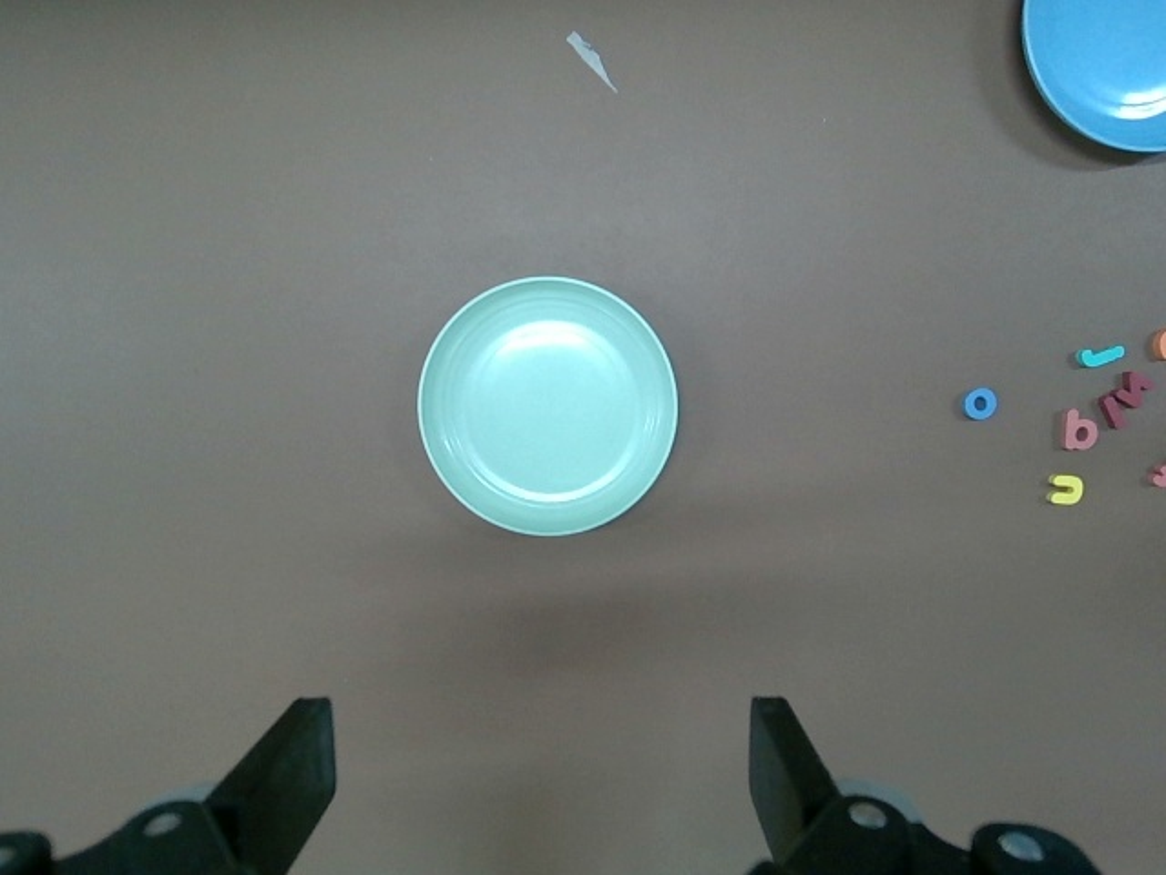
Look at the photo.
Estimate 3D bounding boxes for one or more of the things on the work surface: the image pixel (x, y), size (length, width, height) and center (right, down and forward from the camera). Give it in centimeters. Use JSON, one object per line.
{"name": "mint green plate", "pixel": [549, 407], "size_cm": [19.3, 19.2, 2.2], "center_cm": [-2.8, -2.4, 55.3]}

